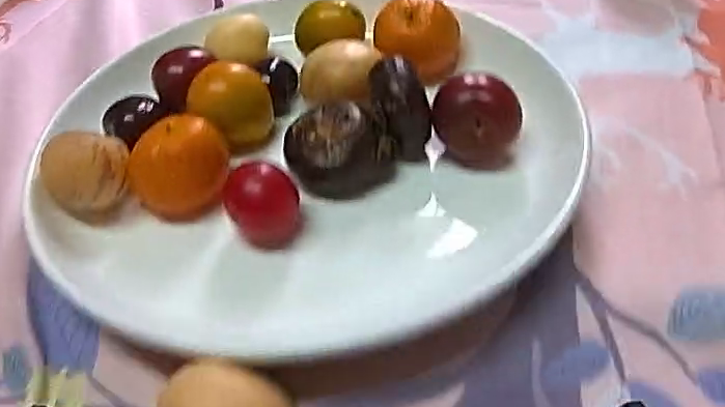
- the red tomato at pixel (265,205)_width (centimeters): 2.9
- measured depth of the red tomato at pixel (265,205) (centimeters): 25.2
